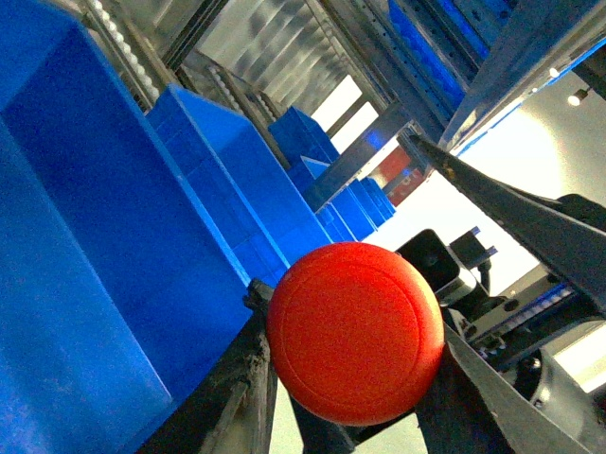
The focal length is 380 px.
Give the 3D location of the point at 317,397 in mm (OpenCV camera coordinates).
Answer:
(3, 35, 79)

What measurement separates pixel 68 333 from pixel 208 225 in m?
0.187

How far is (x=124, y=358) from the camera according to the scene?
0.429m

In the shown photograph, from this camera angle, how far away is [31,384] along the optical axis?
34.8 cm

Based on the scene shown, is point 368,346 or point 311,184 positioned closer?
point 368,346

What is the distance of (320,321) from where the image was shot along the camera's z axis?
0.079 metres

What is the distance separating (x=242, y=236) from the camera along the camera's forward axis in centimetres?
57.3

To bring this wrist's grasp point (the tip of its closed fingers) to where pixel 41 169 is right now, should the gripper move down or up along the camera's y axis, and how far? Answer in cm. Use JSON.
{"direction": "up", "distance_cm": 10.2}

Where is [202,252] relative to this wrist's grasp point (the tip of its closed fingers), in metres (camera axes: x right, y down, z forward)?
(-0.120, 0.000, 0.316)

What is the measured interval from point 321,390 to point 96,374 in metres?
0.404

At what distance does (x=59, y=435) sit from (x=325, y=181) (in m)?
0.806

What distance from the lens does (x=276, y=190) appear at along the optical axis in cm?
91.0

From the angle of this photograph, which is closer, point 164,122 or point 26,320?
point 26,320

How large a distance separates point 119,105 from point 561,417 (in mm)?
485

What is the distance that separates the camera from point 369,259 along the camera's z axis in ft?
0.267

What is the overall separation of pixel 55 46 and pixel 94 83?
7.1cm

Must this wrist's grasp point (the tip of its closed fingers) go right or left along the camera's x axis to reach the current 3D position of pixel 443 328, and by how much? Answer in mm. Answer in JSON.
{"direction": "right", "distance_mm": 23}

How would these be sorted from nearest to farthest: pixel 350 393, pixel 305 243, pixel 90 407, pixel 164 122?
pixel 350 393
pixel 90 407
pixel 164 122
pixel 305 243

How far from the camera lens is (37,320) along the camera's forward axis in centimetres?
38.5

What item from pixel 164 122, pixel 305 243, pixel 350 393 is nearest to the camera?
pixel 350 393

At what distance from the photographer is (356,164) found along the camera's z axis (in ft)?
3.337

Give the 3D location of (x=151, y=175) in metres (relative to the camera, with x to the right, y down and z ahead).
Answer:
(-0.173, -0.065, 0.432)

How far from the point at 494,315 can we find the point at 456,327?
0.032 meters

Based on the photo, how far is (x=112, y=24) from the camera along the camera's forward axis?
37.33 inches

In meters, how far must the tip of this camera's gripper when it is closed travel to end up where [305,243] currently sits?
0.798

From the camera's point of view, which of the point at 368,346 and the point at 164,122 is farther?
the point at 164,122

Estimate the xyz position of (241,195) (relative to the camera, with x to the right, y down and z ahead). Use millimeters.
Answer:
(-94, -58, 589)
